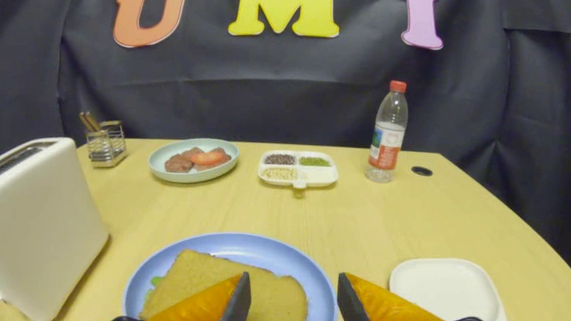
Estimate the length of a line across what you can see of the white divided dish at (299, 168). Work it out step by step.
Actual size ≈ 16.8 cm
Edges: (258, 168), (337, 171)
Size in pixels = √((337 - 258)² + (171 - 168)²) = 79 px
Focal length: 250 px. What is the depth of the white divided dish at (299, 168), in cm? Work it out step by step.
Distance from the camera = focal length × actual size / size in pixels = 250 × 16.8 / 79 = 53.2 cm
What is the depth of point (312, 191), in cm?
47.2
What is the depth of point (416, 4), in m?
0.625
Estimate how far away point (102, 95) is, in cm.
63.9
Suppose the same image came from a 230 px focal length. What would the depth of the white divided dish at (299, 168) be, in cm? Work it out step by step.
Distance from the camera = focal length × actual size / size in pixels = 230 × 16.8 / 79 = 48.9 cm
